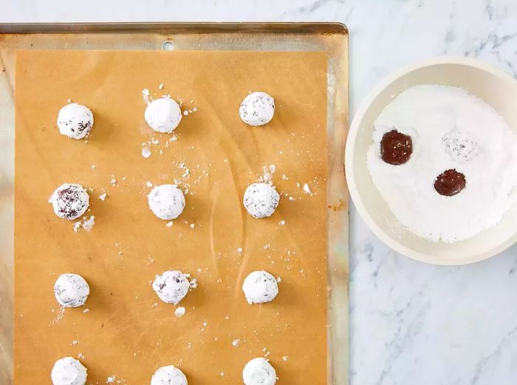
80 millimeters of clearance, enough for the sugar-coated cookie dough ball at pixel (69, 201)? -> yes
What's the chocolate dough ball at pixel (396, 148)'s width? Reply in plain English. -> Around 29 millimeters, I'd say.
Please report the distance between the lens and the sugar-coated cookie dough ball at pixel (69, 201). Reply in plain English. -> Looks like 767 millimeters.
